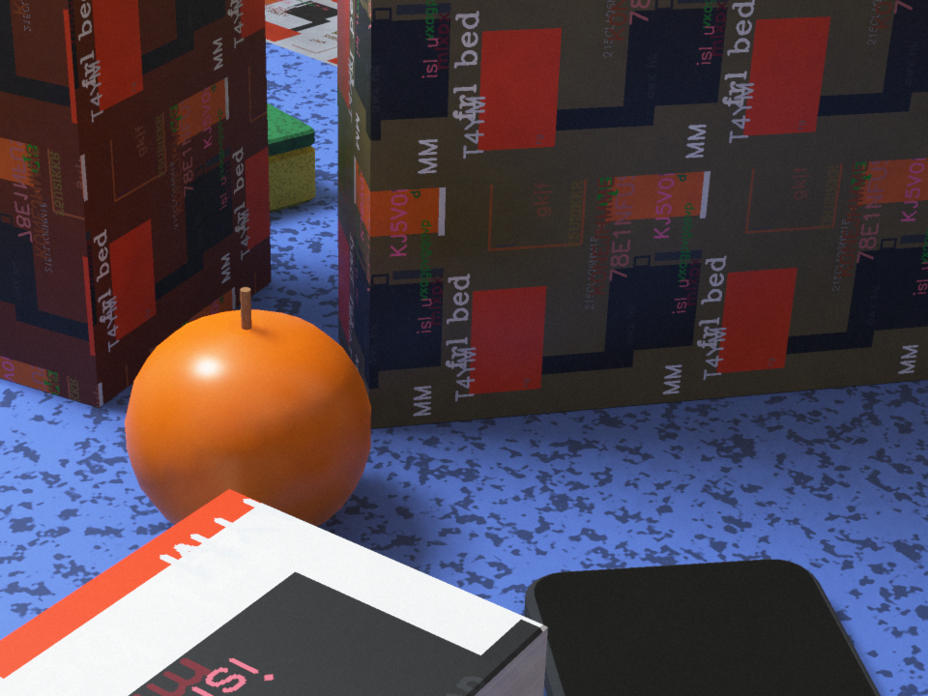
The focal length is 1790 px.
Input: how far away is the spot at (193, 475) from the camera in this shot
[millimetres] Tell me briefly.
Output: I'd say 414 millimeters.
Input: I want to know how far the spot at (146, 14) is from the camera. [millimetres] Tell me briefly.
Output: Roughly 476 millimeters.
Input: Checking: how far is the spot at (432, 304) from my camera right now in millimetres? Tell me briefly.
Output: The camera is 480 millimeters from the spot at (432, 304).
Input: What's the 3D distance the spot at (193, 475) to the spot at (85, 647) in millimetres? Tell me briefly.
Output: Somewhere around 73 millimeters.
Input: Which is at a greater distance from the camera, the spot at (188, 124) or the spot at (85, 647)? Tell me briefly.
Output: The spot at (188, 124) sits farther back.
Input: From the camera's point of view, is the spot at (255, 536) or the spot at (114, 460) farther away? Tell me briefly.
Output: The spot at (114, 460), it's more distant.
